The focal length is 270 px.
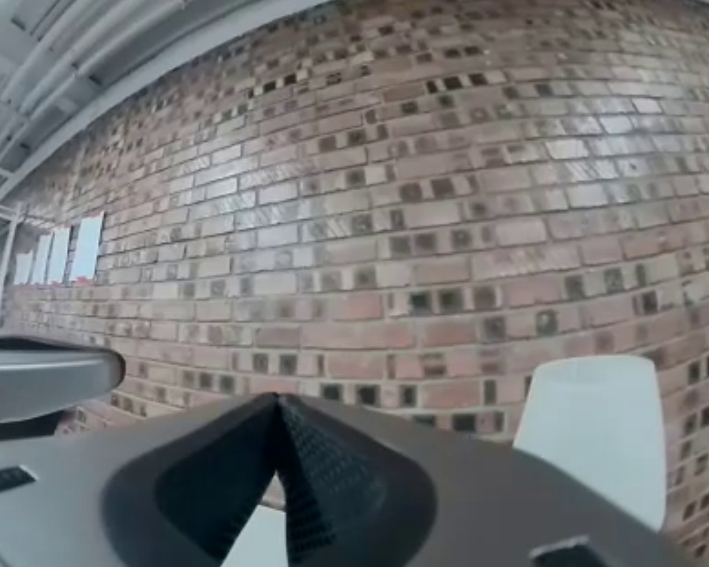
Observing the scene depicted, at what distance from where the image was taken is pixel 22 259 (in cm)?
89.0

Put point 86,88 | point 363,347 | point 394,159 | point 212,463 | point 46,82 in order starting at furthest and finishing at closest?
point 86,88
point 46,82
point 394,159
point 363,347
point 212,463

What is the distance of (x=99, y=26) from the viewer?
0.558m

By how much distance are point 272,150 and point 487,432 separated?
2.672 ft

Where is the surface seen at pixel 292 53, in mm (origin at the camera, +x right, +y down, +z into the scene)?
(-161, -763, 718)

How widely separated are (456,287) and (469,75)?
541 millimetres

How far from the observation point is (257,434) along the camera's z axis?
0.089m

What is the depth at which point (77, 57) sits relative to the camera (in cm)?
64.2

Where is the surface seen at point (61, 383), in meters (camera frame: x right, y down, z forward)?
(-0.137, 0.056, 0.083)

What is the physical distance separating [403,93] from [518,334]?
1.991 feet

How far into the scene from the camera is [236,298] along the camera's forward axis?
620 mm

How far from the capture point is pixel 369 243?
23.22 inches

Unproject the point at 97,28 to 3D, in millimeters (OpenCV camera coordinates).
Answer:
(-1088, -1179, 561)

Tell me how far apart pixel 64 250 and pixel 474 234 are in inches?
60.73

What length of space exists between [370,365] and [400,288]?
161mm

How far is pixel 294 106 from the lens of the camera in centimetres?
67.9

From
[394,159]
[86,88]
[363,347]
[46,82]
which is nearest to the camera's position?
[363,347]

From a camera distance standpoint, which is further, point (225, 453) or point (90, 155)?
point (90, 155)

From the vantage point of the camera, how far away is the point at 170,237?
682mm

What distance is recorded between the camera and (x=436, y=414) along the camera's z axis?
1.713ft

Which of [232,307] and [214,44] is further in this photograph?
[214,44]

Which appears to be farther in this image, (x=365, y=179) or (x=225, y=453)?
(x=365, y=179)

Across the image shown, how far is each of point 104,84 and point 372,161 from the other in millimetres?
1905
